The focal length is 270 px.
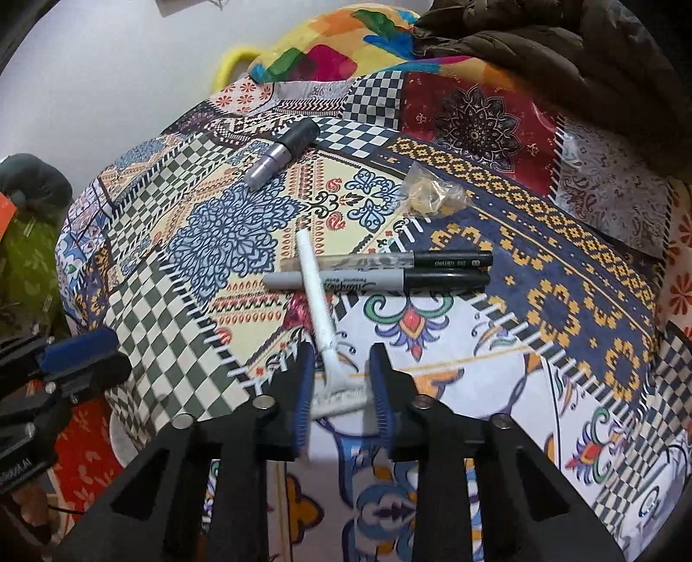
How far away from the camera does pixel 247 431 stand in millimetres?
63

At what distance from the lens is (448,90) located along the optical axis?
228 mm

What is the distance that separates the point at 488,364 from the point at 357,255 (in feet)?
0.324

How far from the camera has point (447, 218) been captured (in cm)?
16.6

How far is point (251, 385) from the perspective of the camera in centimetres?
13.6

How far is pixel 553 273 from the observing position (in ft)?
0.426

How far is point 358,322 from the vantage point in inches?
5.63

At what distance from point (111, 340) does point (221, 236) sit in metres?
0.120

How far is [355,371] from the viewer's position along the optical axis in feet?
0.428

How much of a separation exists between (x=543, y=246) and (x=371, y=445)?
6.43 inches

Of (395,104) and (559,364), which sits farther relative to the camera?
(395,104)

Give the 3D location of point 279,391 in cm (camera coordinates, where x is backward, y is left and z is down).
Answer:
(-8.6, 2.0, 3.6)

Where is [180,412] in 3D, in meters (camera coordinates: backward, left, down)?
(-0.134, 0.100, 0.080)

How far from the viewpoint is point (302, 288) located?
0.516ft

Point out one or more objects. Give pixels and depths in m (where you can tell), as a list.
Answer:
- patchwork bedspread (562,303): 0.120 m
- white disposable razor (316,294): 0.143 m
- dark cap (298,137): 0.217 m
- crumpled clear wrapper (433,195)

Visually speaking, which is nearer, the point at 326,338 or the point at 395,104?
the point at 326,338

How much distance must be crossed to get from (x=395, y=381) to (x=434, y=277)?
0.069 metres

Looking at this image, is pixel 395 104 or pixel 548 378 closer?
pixel 548 378
